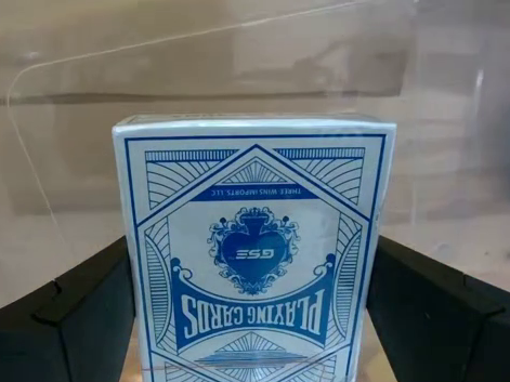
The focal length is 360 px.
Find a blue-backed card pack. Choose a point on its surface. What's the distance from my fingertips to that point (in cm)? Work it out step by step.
Where the fingertips would meet: at (257, 253), depth ≈ 10.9 cm
Blue-backed card pack: at (253, 189), depth ≈ 8.3 cm
Ahead = object depth - fingertip depth = 8.3 - 10.9 = -2.6 cm
Right of the fingertips ≈ -0.3 cm
Down from the fingertips ≈ -1.9 cm
Total distance = √(ahead² + right² + down²) = √((-2.6)² + (-0.3)² + (-1.9)²) = 3.2 cm
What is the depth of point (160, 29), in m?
0.122
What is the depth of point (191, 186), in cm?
8.2
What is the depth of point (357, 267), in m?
0.092
